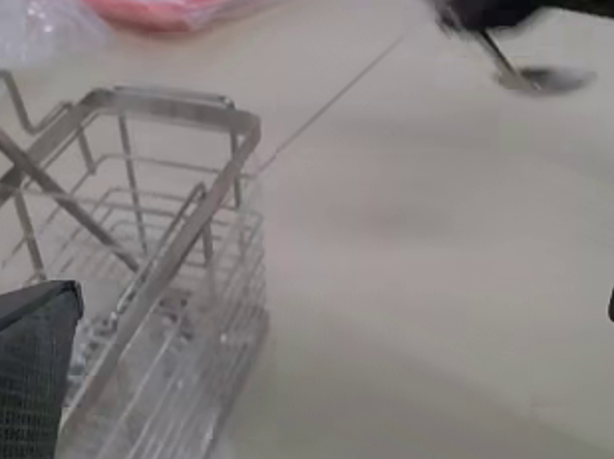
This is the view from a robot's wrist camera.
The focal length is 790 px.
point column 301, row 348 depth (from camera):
16 inches.
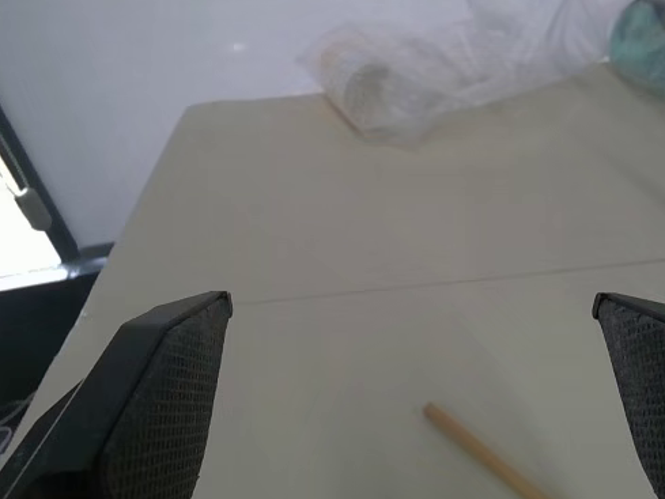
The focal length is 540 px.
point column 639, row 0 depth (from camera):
24 inches.
